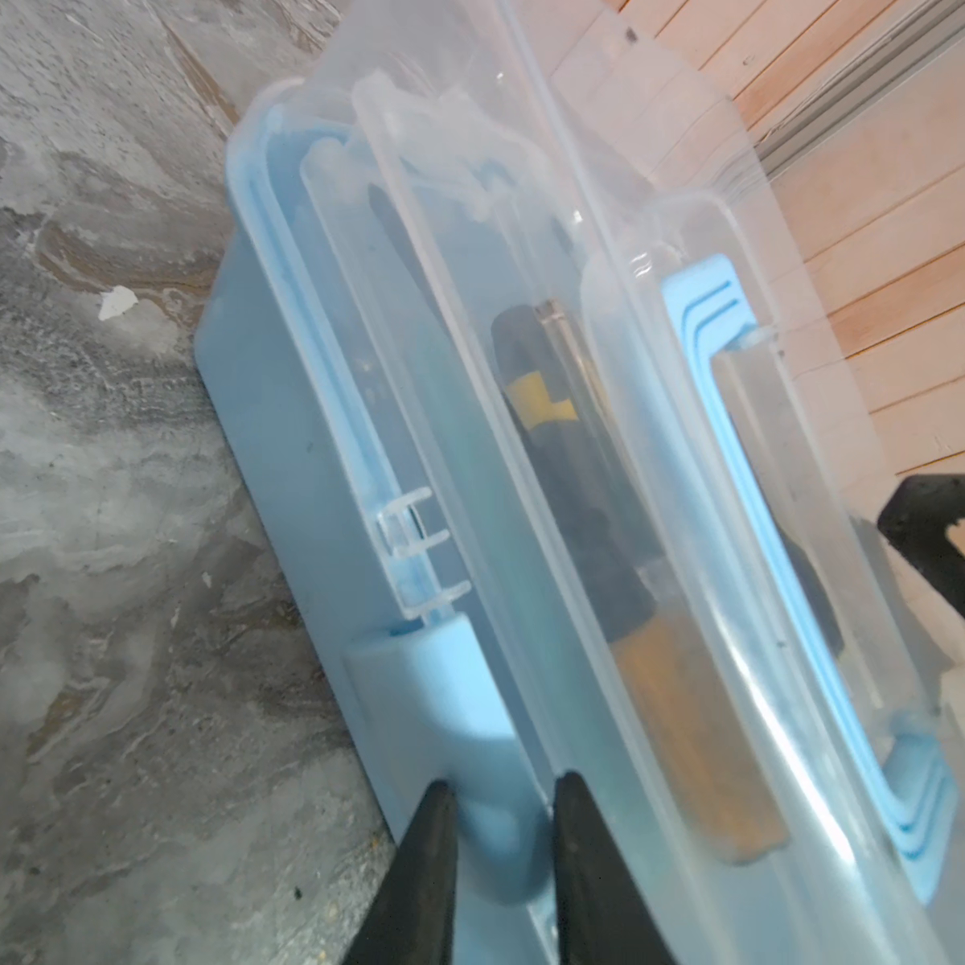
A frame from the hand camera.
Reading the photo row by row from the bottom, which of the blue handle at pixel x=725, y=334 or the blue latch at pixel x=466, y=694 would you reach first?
the blue latch
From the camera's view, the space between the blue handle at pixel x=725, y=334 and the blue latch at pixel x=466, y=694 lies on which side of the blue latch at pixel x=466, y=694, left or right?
right
